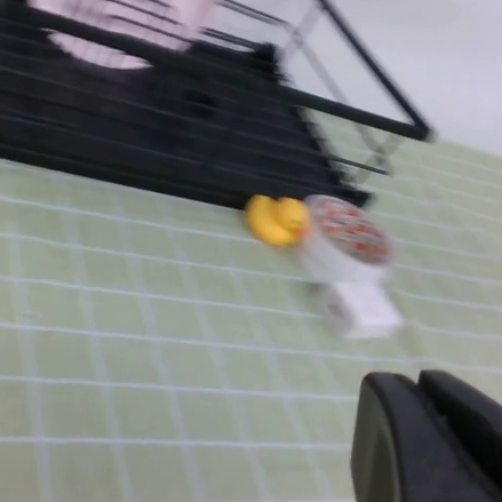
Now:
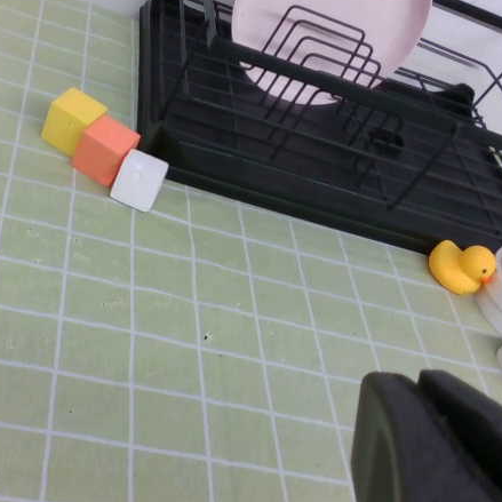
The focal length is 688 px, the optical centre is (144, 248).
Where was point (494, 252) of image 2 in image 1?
[303, 202]
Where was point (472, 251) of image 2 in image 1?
[284, 203]
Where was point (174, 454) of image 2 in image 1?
[2, 441]
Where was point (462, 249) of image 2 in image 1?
[276, 202]
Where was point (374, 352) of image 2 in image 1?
[201, 310]
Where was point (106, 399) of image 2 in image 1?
out of view
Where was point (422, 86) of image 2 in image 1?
[228, 48]
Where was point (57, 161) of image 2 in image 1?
out of view
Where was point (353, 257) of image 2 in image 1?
[175, 218]
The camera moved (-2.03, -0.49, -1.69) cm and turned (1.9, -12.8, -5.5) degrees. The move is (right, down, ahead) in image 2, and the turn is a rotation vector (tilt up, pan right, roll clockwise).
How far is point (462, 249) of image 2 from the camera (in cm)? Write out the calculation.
In image 1: (276, 202)
Lens distortion: small
With the camera's turn undone = (276, 202) rotated by (-1.9, 12.8, 5.5) degrees = (448, 244)
Disparity in x = 448 − 462 = -14 px
Pixels from centre = 448 − 144 = 304 px
Depth = (focal length × move right − pixels from centre × move ahead) / disparity = (688 × (-2.03) − 304 × (-1.69)) / (-14) = (-1396.64 − (-513.76)) / (-14) = -882.88 / (-14) = 63.1 cm
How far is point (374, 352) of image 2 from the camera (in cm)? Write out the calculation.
In image 1: (201, 310)
Lens distortion: small
With the camera's turn undone = (201, 310) rotated by (-1.9, 12.8, 5.5) degrees = (354, 349)
Disparity in x = 354 − 374 = -20 px
Pixels from centre = 354 − 144 = 210 px
Depth = (focal length × move right − pixels from centre × move ahead) / disparity = (688 × (-2.03) − 210 × (-1.69)) / (-20) = (-1396.64 − (-354.9)) / (-20) = -1041.74 / (-20) = 52.1 cm
